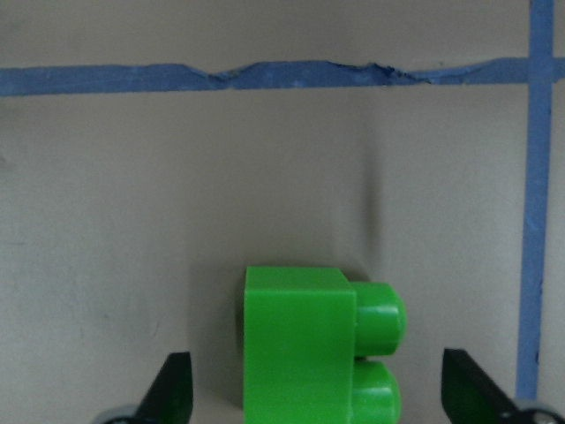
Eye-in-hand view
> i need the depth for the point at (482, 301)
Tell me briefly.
I'd estimate 17 cm.
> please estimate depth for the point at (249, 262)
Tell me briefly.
Close to 17 cm.
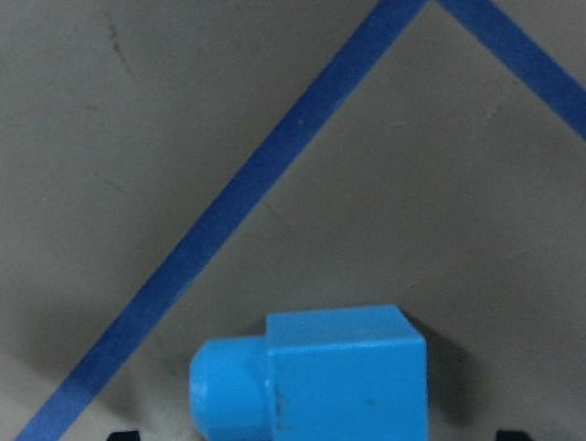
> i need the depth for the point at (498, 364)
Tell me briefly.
I'd estimate 17 cm.
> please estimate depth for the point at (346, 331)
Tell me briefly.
Close to 15 cm.
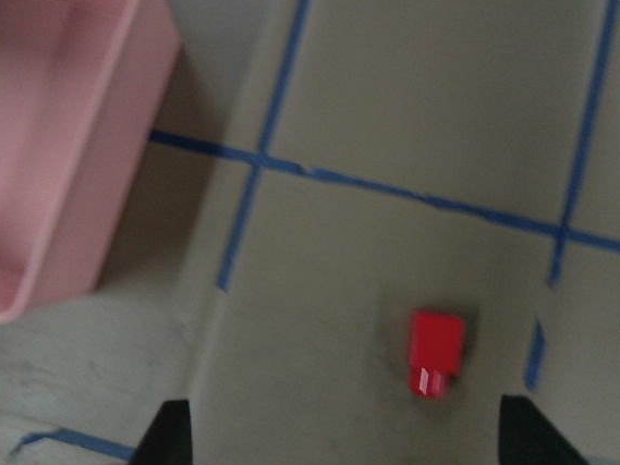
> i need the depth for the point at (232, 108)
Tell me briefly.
I'd estimate 39 cm.
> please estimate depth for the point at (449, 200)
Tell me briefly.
Close to 38 cm.
